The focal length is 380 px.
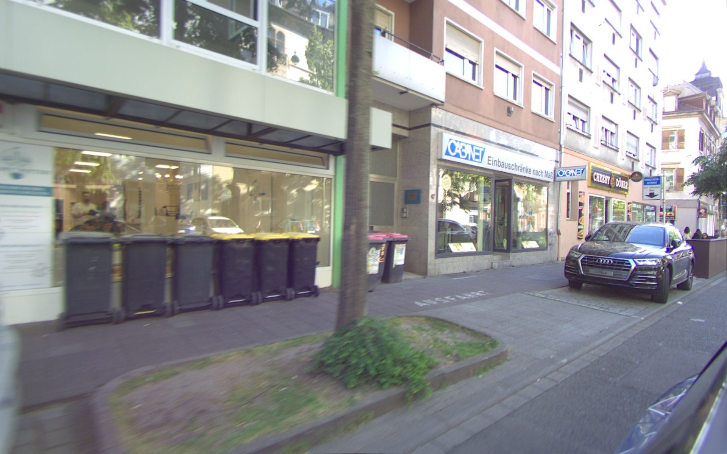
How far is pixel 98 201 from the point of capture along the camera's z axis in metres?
20.3

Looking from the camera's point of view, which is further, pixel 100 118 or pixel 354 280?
pixel 354 280

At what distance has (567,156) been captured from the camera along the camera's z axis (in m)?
14.9

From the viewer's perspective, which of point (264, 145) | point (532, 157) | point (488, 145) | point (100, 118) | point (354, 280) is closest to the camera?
point (100, 118)

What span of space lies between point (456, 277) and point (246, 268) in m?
5.55

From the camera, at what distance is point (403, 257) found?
841 centimetres

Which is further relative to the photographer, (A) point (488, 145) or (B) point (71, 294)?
(A) point (488, 145)

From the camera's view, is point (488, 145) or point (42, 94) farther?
point (488, 145)

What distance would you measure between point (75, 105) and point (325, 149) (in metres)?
3.65

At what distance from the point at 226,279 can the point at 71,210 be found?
6.69 meters

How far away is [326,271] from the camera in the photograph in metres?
7.43

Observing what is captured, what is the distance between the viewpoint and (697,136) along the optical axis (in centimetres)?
3506

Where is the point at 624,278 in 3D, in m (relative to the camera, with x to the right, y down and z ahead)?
(5.39, 1.10, 7.63)

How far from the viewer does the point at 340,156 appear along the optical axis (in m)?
7.51

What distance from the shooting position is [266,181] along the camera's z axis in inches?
380

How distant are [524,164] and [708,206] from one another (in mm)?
35220

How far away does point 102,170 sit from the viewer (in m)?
12.9

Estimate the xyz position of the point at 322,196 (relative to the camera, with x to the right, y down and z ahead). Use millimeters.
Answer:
(-758, -536, 7857)

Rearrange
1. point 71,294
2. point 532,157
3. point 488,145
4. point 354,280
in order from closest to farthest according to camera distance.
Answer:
1. point 71,294
2. point 354,280
3. point 488,145
4. point 532,157

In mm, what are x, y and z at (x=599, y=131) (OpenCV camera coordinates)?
(11102, -4076, 17336)

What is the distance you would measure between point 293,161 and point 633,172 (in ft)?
70.3

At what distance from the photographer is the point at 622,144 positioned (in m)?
19.4

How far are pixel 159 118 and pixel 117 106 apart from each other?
0.68m
